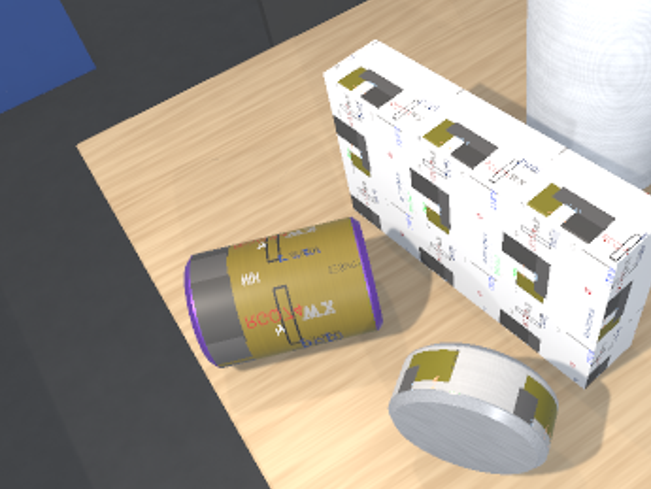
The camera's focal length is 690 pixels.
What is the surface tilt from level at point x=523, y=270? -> 90 deg
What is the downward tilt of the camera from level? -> 49 deg
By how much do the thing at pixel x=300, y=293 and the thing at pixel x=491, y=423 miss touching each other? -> 4.1 cm
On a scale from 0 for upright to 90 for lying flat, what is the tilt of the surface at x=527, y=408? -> 46 deg
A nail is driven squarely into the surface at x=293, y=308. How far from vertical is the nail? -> 54 deg
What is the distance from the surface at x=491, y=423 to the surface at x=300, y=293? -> 13.5 cm
